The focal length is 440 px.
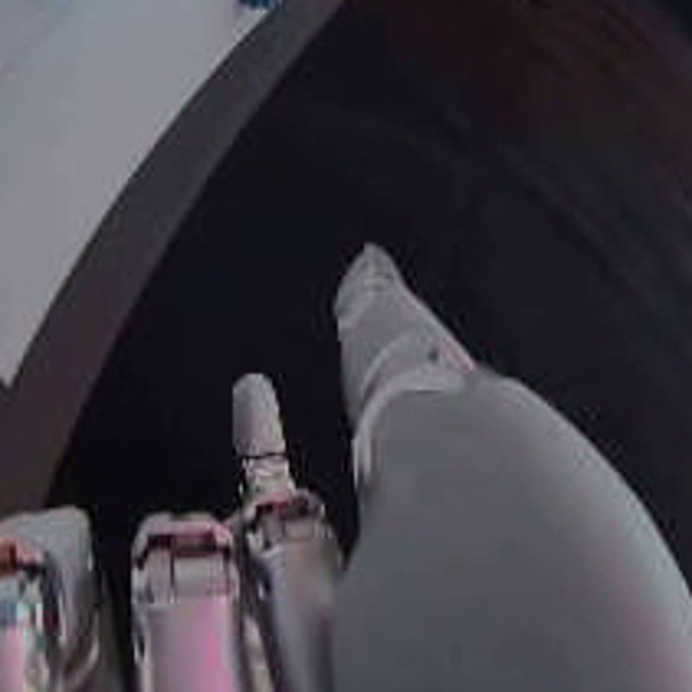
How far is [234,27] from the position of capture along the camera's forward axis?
0.903ft

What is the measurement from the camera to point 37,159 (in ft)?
0.50

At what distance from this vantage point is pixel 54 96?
0.15 m

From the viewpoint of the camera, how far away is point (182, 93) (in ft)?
0.83

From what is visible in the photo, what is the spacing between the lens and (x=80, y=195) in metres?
0.20

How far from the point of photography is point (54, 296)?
0.21 metres

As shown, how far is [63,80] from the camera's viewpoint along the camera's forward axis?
5.80 inches

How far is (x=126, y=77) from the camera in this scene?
0.625 ft

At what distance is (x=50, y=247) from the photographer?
18.8 centimetres
